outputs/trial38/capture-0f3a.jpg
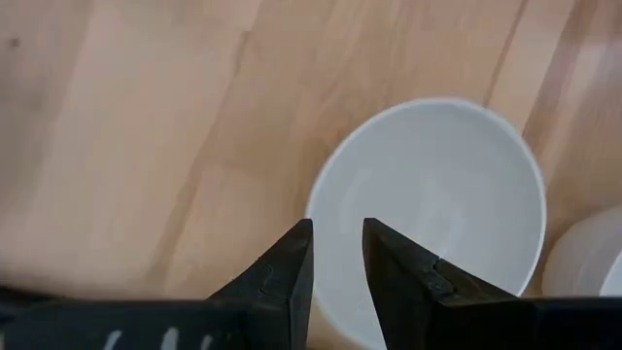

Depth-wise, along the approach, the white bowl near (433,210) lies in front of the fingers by 13.6 cm.
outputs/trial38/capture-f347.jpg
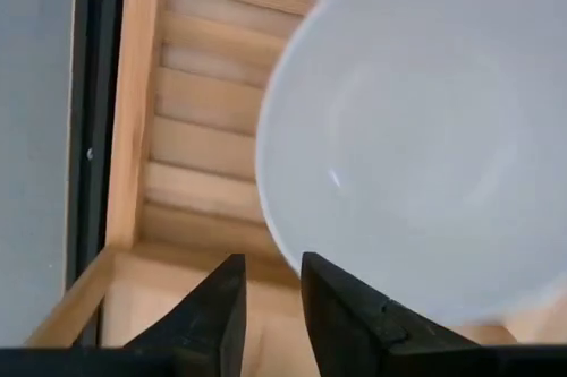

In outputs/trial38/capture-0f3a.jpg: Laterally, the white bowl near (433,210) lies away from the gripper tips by 8.8 cm right.
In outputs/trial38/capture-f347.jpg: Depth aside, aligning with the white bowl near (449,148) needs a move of 10.2 cm right and 1.7 cm up.
